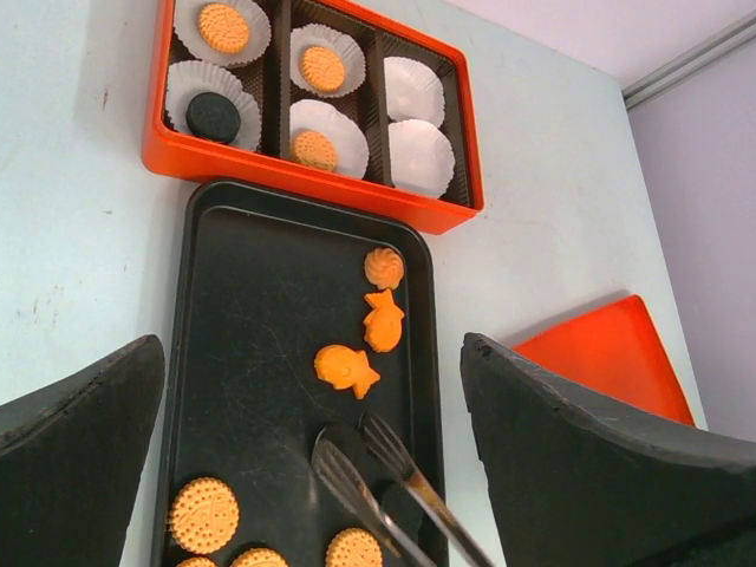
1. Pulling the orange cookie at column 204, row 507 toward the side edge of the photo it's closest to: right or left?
left
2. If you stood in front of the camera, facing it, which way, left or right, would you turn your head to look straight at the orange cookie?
right
